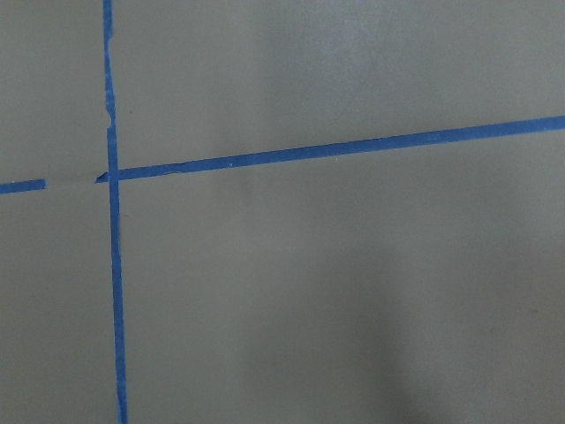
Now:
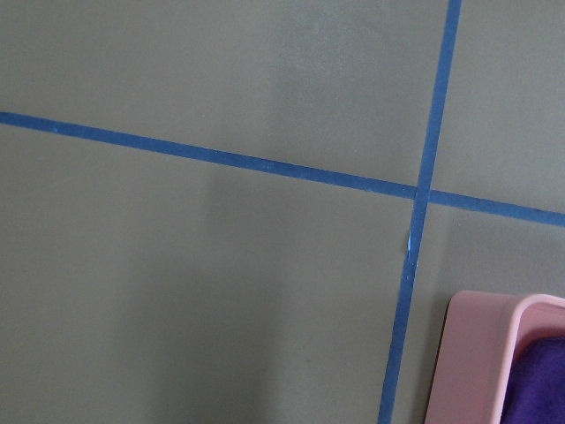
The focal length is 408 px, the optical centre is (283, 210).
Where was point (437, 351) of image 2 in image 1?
out of view
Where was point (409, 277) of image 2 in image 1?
out of view
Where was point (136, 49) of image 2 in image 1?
[277, 72]
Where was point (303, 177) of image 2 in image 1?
[472, 137]
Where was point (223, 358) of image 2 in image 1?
[446, 329]
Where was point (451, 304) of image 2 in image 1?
out of view
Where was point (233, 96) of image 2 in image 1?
[379, 84]
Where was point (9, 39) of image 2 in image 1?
[166, 100]
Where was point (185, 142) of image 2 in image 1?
[347, 140]
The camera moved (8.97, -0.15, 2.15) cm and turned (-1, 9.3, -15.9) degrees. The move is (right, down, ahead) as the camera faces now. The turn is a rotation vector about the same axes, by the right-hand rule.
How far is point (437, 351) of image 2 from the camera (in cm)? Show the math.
Match in image 1: out of view, so can't triangulate
Depth ≈ 30.5 cm
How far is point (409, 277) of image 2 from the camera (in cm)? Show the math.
Match in image 1: out of view, so can't triangulate
Depth ≈ 30.8 cm
